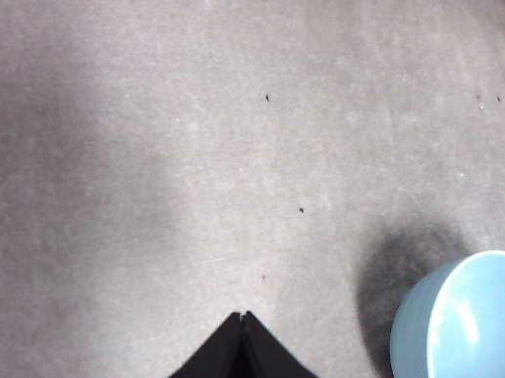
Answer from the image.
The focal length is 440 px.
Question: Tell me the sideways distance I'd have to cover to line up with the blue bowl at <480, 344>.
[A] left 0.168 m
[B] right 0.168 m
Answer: [B] right 0.168 m

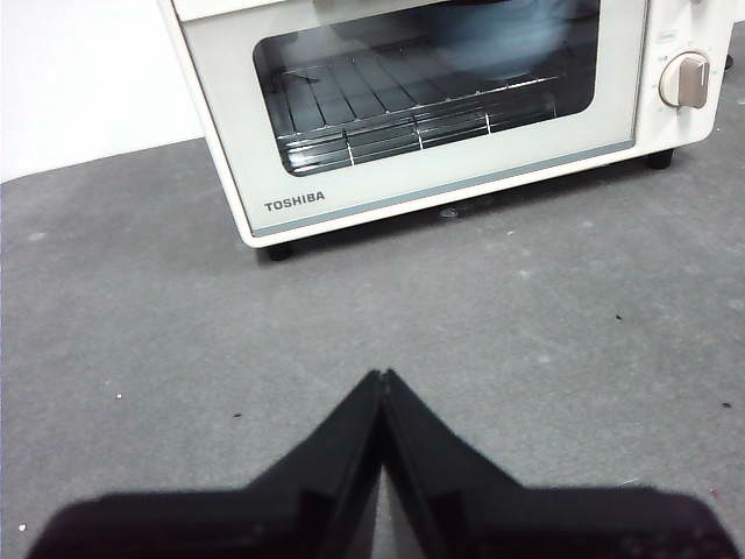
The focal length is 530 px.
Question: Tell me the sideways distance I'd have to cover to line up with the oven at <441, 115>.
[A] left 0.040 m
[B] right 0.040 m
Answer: [B] right 0.040 m

